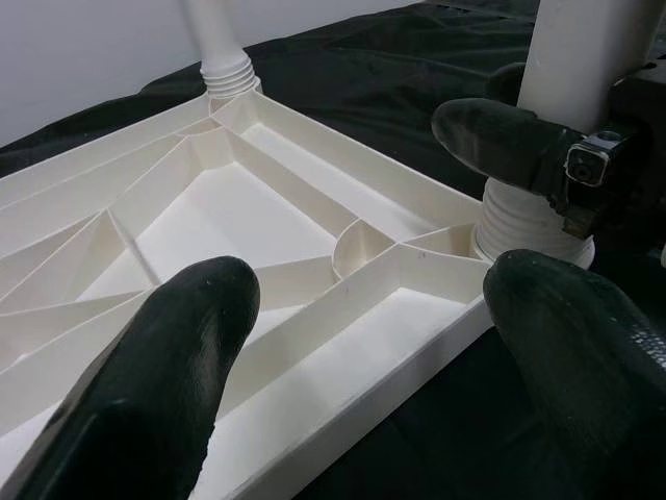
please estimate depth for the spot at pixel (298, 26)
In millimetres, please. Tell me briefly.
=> About 580 millimetres from the camera.
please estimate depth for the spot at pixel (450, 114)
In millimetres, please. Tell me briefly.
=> About 169 millimetres from the camera.
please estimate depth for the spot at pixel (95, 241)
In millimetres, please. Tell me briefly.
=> About 276 millimetres from the camera.
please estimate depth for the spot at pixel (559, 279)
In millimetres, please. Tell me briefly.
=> About 76 millimetres from the camera.
